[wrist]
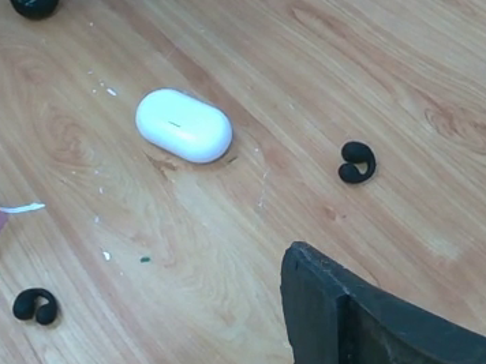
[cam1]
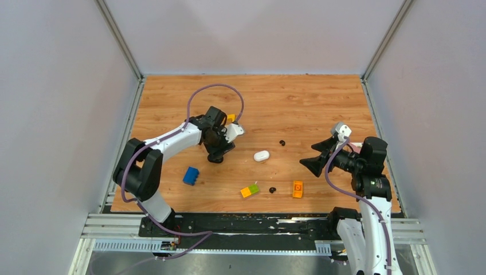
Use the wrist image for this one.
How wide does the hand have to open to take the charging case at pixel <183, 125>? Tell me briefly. Around 4.1 centimetres across.
